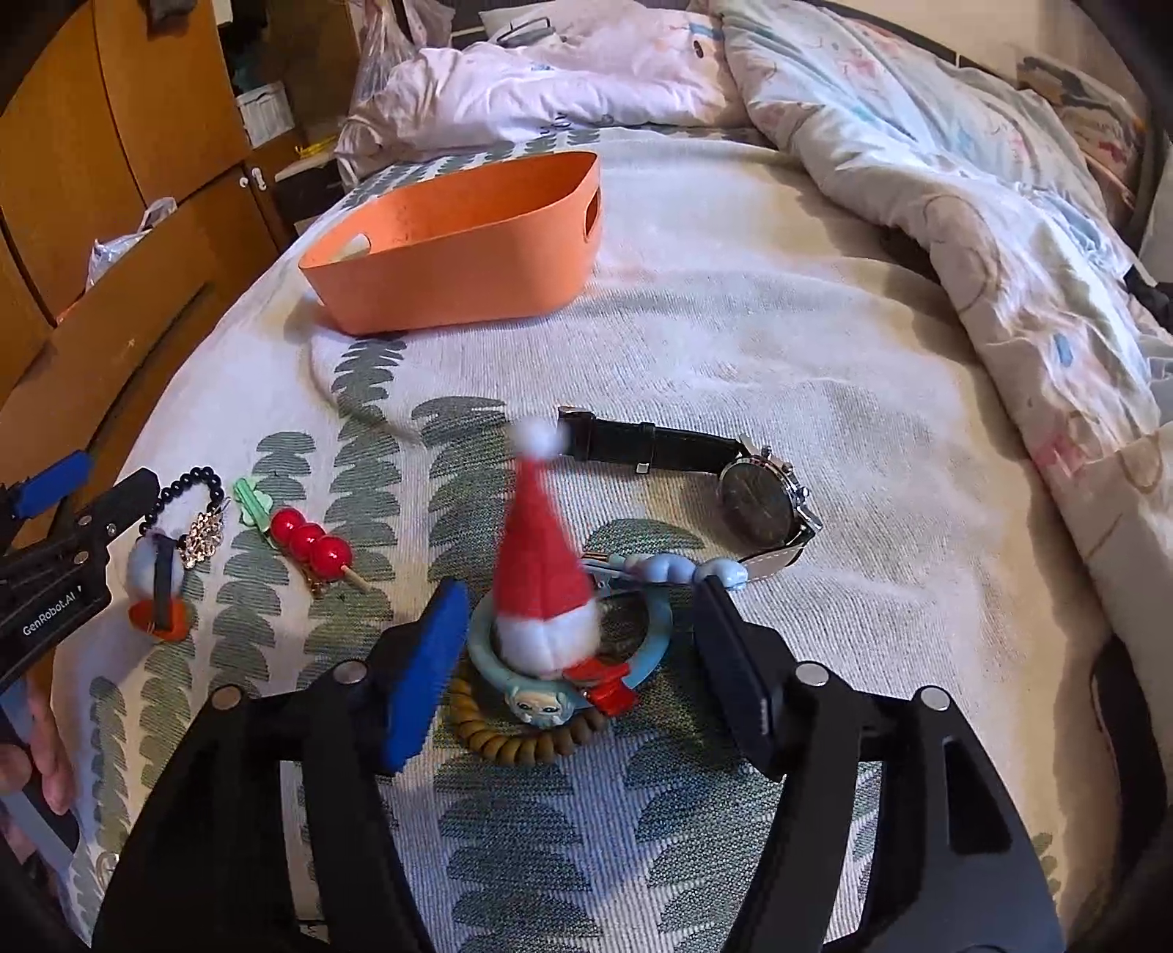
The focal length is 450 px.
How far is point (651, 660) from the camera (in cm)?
11.8
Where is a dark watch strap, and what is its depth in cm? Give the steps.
Position in the image: (608, 441)
Edge pixels: (643, 472), (653, 424)
Apparent span = sqrt((653 - 643)^2 + (472 - 424)^2) = 49 px
True span: about 1.9 cm
Depth = focal length * true span / apparent span = 450 * 1.9 / 49 = 17.4 cm
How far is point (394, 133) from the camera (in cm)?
55.1
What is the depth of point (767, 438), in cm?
18.1
